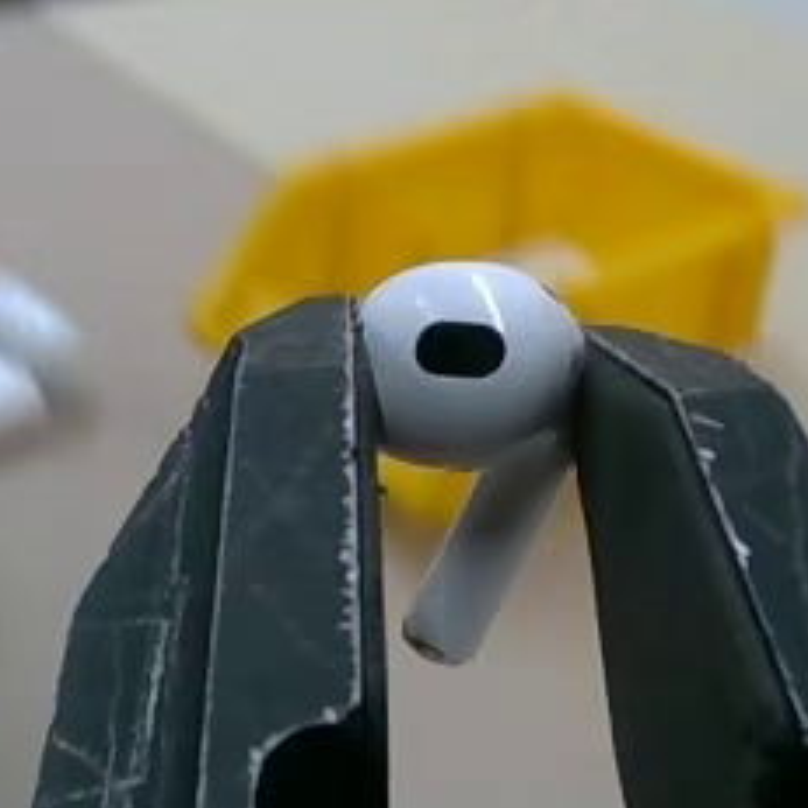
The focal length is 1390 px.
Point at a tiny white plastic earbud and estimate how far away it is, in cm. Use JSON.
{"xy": [470, 344], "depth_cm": 9.7}
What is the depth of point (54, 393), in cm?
43.8
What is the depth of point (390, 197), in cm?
47.1
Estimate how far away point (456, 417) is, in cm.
9.4
